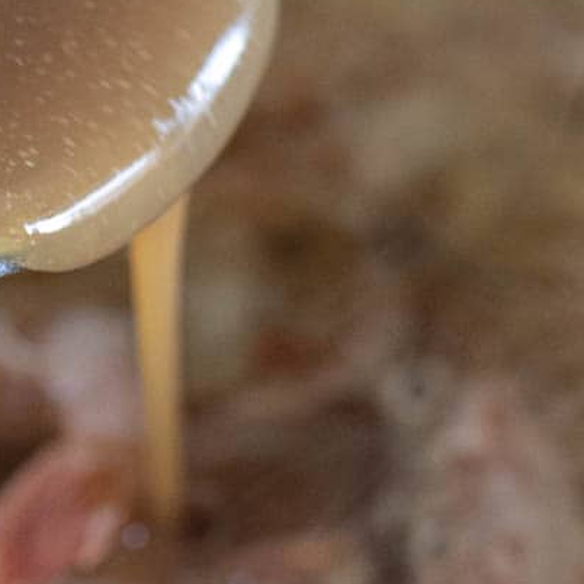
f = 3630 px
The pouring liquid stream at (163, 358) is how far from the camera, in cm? 38.4 cm
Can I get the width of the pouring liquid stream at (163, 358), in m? 0.005 m
